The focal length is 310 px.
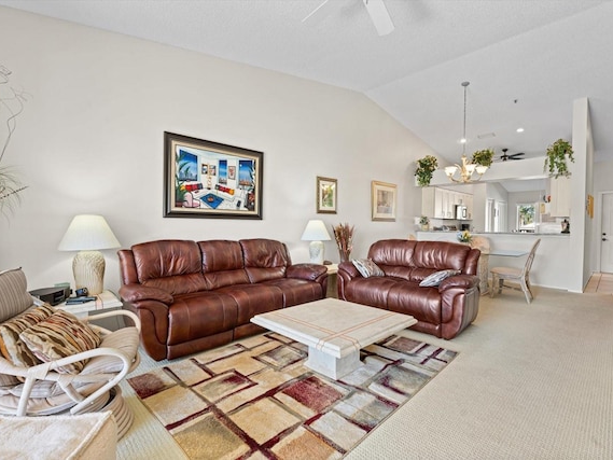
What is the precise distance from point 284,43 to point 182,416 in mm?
3841

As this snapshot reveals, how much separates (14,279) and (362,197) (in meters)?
5.01

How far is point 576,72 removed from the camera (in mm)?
4316

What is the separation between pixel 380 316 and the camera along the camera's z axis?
8.46 ft

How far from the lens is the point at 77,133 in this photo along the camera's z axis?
10.1 ft

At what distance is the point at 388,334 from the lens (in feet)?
7.41

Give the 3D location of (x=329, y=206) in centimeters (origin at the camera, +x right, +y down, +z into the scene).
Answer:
(40, -41, 535)

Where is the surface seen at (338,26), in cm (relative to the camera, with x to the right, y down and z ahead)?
(37, -228, 348)

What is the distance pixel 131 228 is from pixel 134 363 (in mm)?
2057

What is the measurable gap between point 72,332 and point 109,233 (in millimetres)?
1392

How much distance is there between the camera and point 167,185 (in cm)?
364

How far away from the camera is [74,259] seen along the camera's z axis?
2870 millimetres

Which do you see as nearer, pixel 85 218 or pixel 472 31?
pixel 85 218

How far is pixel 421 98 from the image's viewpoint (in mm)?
5634

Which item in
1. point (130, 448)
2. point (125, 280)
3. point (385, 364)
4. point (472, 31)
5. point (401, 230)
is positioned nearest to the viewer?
point (130, 448)

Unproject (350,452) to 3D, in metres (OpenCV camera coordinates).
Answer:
(0.23, 1.13, 1.57)

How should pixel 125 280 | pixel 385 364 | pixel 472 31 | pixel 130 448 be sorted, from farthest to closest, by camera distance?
1. pixel 472 31
2. pixel 125 280
3. pixel 385 364
4. pixel 130 448

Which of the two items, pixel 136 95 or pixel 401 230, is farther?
pixel 401 230

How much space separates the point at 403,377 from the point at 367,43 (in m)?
3.77

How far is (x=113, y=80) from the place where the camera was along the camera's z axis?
3261 millimetres

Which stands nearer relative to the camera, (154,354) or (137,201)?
(154,354)

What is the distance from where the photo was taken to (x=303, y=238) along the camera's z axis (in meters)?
4.63

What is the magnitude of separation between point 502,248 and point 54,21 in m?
7.26
